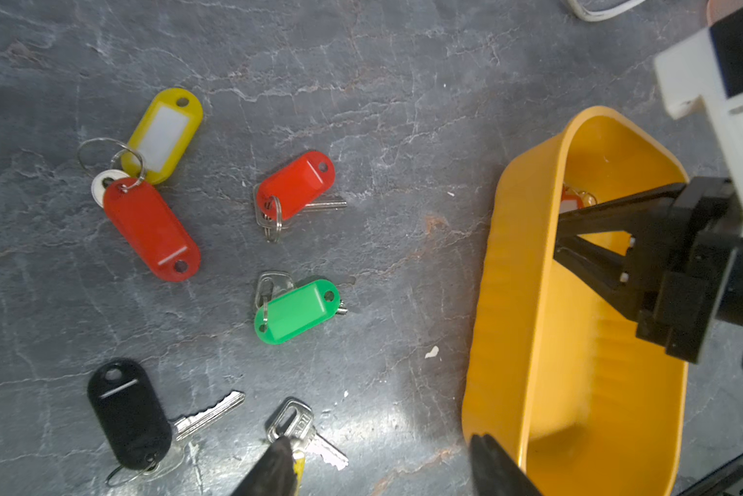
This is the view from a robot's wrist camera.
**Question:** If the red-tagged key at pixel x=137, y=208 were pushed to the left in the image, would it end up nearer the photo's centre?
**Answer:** no

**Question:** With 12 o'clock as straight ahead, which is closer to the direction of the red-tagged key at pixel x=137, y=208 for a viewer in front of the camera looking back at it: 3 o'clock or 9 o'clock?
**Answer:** 3 o'clock

